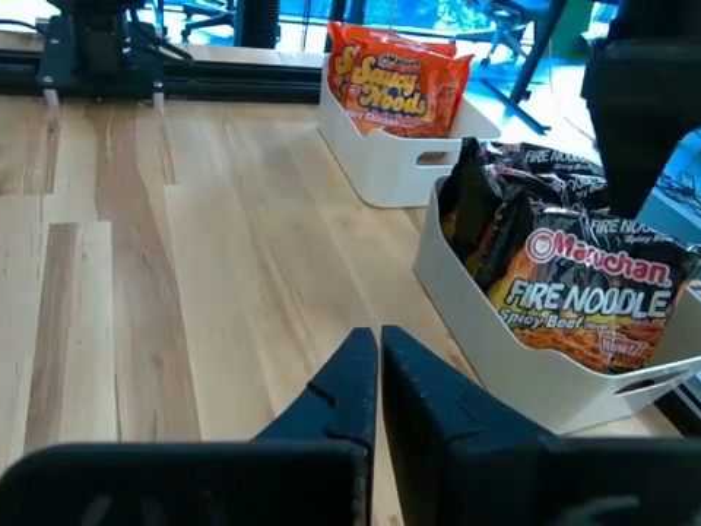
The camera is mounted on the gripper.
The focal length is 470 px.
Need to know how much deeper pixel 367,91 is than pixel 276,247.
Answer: 0.096 metres
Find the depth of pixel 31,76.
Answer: 0.491 metres
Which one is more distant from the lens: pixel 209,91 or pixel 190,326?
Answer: pixel 209,91
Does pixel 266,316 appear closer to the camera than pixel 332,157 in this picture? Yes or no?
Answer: yes
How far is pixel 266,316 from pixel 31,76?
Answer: 0.397 metres
